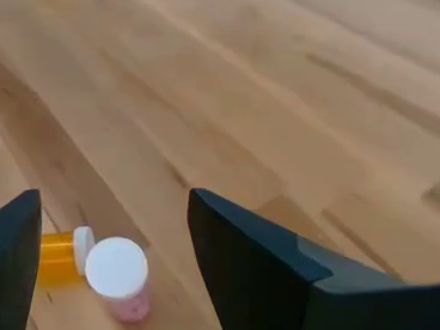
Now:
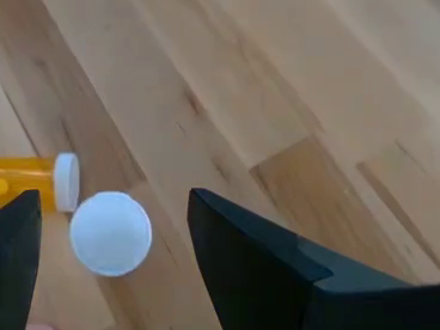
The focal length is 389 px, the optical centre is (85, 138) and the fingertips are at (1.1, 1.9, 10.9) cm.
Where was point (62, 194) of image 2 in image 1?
[81, 260]
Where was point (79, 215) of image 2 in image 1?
[90, 262]
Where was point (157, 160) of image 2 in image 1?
[156, 225]
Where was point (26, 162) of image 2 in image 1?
[50, 237]
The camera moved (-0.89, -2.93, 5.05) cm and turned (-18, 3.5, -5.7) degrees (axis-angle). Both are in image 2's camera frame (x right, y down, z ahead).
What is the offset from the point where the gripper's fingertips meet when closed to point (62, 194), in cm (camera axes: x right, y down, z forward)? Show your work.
Match in image 1: (81, 260)
Lens distortion: small
With the camera's turn undone = (81, 260) rotated by (18, -3.5, 5.7) degrees = (52, 132)
Disparity in y = 132 − 194 = -62 px
Pixels from centre = 132 − 138 = -6 px
Depth = (focal length × move down − pixels from centre × move ahead) / disparity = (389 × (-2.93) − (-6) × 5.05) / (-62) = (-1139.77 − (-30.3)) / (-62) = -1109.47 / (-62) = 17.9 cm
Right of the camera = (x − centre x) × depth / focal length = (62 − 85) × 17.9 / 389 = -1.1 cm
Down from the camera = (y − centre y) × depth / focal length = (194 − 138) × 17.9 / 389 = 2.6 cm
From the fingertips = (right, down, depth) − fingertips = (-1.1, 2.6, 17.9) − (1.1, 1.9, 10.9) = (-2.2, 0.7, 7.0) cm
Between the fingers? no
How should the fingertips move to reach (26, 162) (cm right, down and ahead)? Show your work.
Match in image 1: (50, 237)
Lens distortion: small
With the camera's turn undone = (50, 237) rotated by (18, -3.5, 5.7) degrees = (24, 108)
Disparity in y = 108 − 162 = -54 px
Pixels from centre = 108 − 138 = -30 px
Depth = (focal length × move down − pixels from centre × move ahead) / disparity = (389 × (-2.93) − (-30) × 5.05) / (-54) = (-1139.77 − (-151.5)) / (-54) = -988.27 / (-54) = 18.3 cm
Right of the camera = (x − centre x) × depth / focal length = (26 − 85) × 18.3 / 389 = -2.8 cm
Down from the camera = (y − centre y) × depth / focal length = (162 − 138) × 18.3 / 389 = 1.1 cm
From the fingertips = (right, down, depth) − fingertips = (-2.8, 1.1, 18.3) − (1.1, 1.9, 10.9) = (-3.9, -0.8, 7.4) cm
Between the fingers? no
